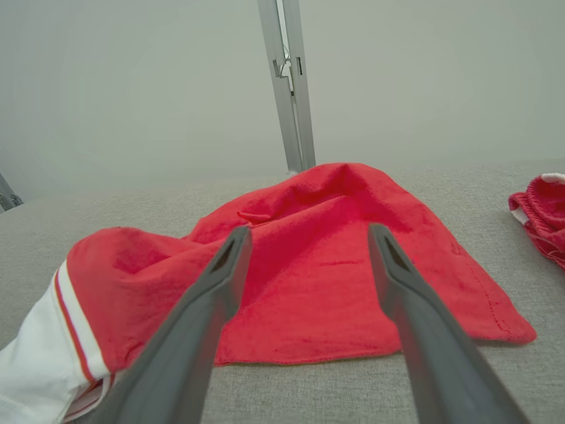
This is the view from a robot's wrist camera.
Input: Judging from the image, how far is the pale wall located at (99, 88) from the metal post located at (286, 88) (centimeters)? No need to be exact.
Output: 48 centimeters.
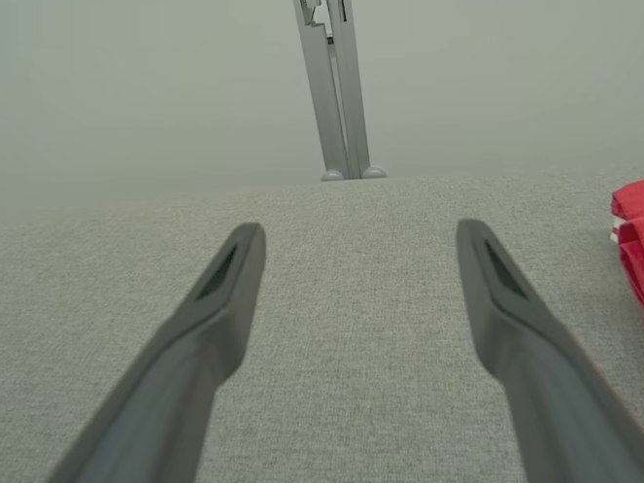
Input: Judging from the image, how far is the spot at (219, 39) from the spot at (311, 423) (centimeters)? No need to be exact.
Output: 61 centimeters.
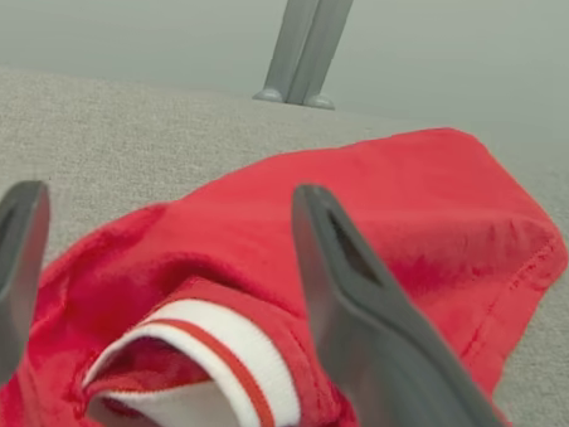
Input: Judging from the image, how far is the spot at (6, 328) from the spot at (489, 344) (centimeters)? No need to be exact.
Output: 25 centimeters.
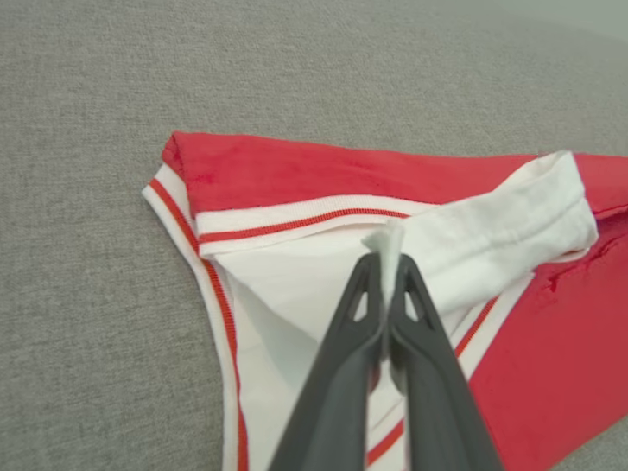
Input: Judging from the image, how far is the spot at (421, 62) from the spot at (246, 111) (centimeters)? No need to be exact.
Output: 15 centimeters.
